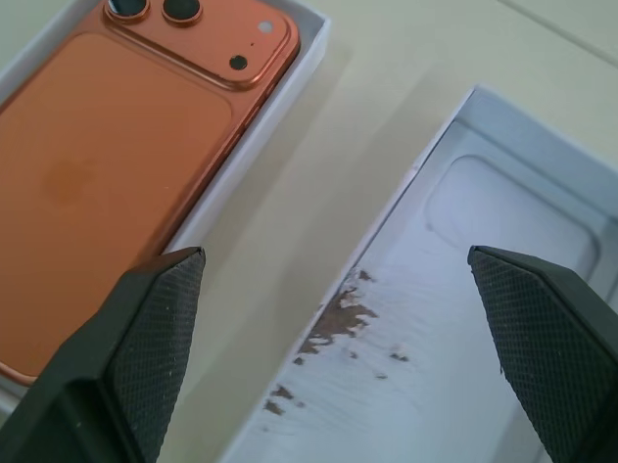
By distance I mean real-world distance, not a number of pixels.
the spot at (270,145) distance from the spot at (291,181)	22 mm
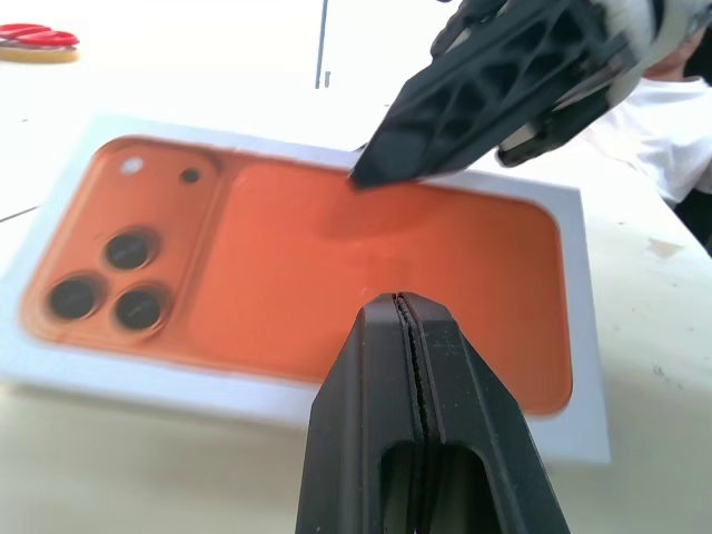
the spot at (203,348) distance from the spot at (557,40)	126 mm
